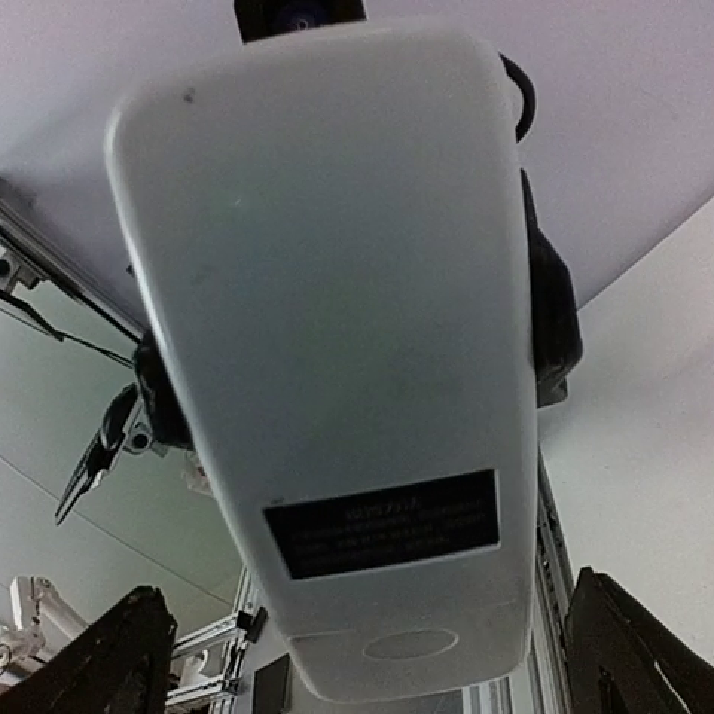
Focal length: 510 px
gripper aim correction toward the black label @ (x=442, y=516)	Right 13 mm; up 31 mm.
